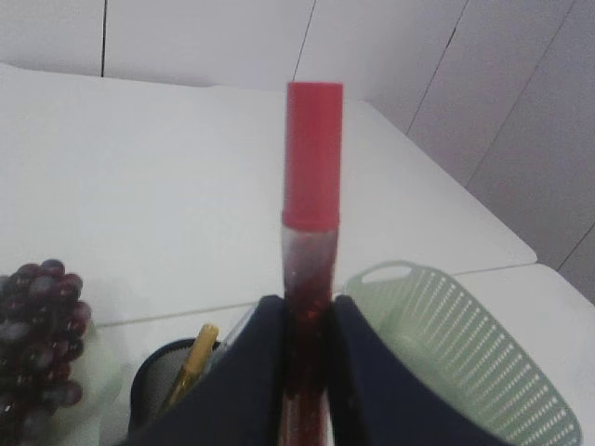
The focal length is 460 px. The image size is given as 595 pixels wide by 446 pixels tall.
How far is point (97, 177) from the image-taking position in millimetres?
606

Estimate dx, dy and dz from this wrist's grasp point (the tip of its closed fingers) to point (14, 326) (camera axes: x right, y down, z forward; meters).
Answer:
(-0.198, 0.050, 0.198)

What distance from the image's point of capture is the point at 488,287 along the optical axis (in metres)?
0.654

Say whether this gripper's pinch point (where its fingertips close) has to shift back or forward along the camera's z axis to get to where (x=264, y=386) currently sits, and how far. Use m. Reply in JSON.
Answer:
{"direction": "back", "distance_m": 0.042}

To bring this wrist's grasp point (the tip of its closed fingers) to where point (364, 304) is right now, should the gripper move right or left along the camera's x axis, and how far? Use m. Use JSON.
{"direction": "right", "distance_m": 0.068}

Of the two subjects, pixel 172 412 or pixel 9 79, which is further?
pixel 9 79

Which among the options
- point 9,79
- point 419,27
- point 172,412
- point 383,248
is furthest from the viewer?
point 419,27

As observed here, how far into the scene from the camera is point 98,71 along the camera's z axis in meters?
0.857

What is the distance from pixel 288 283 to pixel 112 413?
323 millimetres

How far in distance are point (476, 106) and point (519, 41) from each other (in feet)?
0.621

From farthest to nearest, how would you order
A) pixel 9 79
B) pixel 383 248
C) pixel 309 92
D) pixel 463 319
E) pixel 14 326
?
pixel 9 79
pixel 383 248
pixel 463 319
pixel 14 326
pixel 309 92

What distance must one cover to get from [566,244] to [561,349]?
76.9cm

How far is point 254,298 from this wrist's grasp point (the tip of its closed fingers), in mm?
398

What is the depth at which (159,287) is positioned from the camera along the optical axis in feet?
1.589

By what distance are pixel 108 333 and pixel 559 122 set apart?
124.6cm

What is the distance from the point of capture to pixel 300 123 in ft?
0.305

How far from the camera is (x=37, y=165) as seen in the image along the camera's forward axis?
0.592 m

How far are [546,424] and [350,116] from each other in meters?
0.744

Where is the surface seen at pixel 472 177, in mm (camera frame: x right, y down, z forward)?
(568, -97, 1495)

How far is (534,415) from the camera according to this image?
1.398ft

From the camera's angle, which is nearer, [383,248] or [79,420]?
[79,420]

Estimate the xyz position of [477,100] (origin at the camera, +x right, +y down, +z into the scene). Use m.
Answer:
(0.497, -0.296, 1.276)

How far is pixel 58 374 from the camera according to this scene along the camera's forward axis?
1.015ft

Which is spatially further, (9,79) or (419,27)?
(419,27)

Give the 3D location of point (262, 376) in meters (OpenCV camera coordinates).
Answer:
(-0.006, 0.030, 0.081)

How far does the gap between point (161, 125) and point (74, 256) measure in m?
0.334

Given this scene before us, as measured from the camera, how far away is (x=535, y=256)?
2.486 feet
